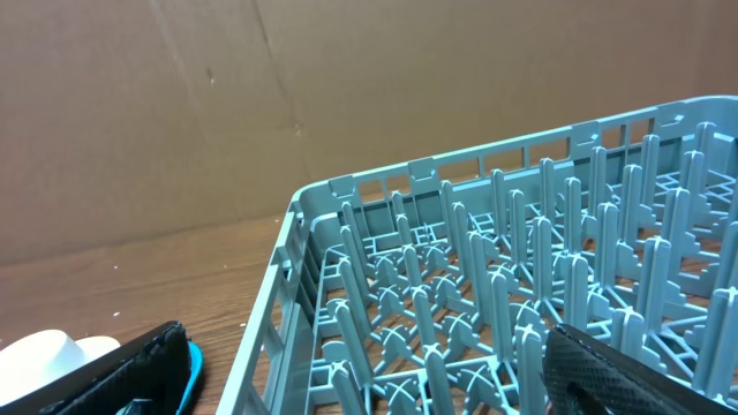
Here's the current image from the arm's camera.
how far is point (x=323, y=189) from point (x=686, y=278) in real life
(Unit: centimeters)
35.4 cm
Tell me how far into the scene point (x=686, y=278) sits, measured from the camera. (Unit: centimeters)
31.5 cm
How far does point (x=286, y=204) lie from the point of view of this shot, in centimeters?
65.0 cm
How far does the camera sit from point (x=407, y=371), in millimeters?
287 mm
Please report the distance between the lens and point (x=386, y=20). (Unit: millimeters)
514 mm
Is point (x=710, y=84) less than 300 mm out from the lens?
No
